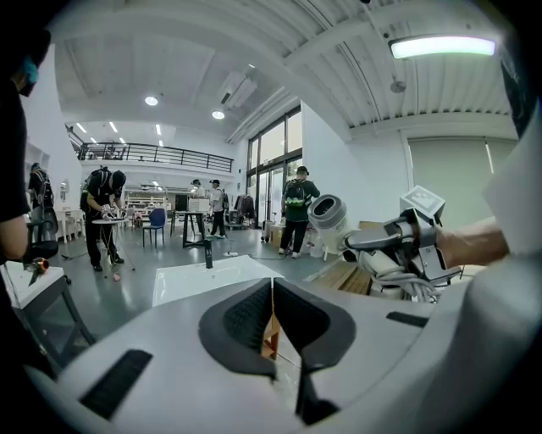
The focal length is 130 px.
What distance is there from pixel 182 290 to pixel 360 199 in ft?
9.120

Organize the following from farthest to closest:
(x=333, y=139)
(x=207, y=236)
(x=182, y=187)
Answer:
(x=182, y=187) > (x=207, y=236) > (x=333, y=139)

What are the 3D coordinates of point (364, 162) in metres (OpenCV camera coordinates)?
(1.797, -1.047, 2.037)

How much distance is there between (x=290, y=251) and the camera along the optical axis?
2.598 metres

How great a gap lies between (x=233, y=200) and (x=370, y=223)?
5834 mm

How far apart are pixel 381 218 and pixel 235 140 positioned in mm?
6843

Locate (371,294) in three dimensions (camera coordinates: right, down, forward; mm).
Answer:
(1378, 1075, 1332)

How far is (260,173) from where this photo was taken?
5.062 m

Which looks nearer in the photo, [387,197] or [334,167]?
[387,197]

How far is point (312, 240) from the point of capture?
2.297 m

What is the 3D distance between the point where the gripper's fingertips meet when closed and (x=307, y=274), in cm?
176.3

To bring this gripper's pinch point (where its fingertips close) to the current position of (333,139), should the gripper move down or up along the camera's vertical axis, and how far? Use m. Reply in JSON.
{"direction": "up", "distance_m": 1.799}

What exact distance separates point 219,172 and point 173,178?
7.439 ft

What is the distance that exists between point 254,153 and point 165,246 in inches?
198.13

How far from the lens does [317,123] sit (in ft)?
8.946

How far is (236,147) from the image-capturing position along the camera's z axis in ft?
20.560

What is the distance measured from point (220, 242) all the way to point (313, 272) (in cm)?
220.9

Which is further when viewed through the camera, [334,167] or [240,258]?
[334,167]

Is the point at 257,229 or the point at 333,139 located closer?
the point at 333,139

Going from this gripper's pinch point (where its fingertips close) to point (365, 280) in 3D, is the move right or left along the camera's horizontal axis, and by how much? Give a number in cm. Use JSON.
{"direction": "right", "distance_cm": 144.5}

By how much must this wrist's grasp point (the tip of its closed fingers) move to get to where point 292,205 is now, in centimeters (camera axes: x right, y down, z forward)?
(35.3, -24.0, 202.6)

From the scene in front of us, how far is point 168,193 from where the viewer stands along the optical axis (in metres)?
5.132

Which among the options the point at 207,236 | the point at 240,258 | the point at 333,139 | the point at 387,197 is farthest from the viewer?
the point at 207,236

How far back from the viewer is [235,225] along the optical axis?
5.046m

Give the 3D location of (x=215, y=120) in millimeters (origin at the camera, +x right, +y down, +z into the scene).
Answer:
(-2681, -4623, 5034)

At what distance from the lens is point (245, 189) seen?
234.19 inches

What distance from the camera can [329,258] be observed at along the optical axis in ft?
7.221
